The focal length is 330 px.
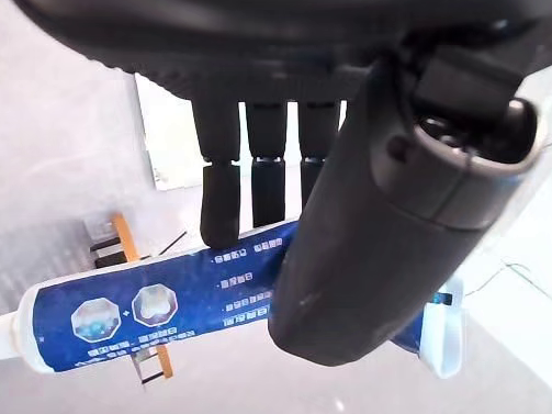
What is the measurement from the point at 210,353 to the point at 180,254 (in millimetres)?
697

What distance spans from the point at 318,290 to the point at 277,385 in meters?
0.88

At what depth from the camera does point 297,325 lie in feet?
0.26

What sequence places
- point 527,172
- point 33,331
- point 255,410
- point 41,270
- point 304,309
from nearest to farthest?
1. point 527,172
2. point 304,309
3. point 33,331
4. point 41,270
5. point 255,410

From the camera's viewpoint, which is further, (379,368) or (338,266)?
(379,368)

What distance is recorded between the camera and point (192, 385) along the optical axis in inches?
28.94

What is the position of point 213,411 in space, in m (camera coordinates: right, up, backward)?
(-0.145, -0.478, -0.773)

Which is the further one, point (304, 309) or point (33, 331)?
point (33, 331)

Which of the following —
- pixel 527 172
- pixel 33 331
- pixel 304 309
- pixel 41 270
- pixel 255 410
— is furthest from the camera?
pixel 255 410

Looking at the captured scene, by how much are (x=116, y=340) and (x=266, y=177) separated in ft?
0.26

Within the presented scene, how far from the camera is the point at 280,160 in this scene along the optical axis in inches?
5.34

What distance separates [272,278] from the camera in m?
0.12

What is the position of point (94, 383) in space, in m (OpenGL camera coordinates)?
(-0.327, -0.322, -0.611)

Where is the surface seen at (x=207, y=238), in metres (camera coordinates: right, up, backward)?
(-0.024, -0.011, -0.117)

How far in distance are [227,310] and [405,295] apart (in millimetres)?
69

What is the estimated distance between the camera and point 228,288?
11.4cm

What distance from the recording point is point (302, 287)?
0.08 m

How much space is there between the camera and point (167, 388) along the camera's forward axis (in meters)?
0.71

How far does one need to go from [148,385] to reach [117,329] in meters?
0.69

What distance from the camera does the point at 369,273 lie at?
6.2cm

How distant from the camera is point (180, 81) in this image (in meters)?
0.08

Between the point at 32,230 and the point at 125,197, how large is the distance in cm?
10.7

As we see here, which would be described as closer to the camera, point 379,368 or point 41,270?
point 41,270
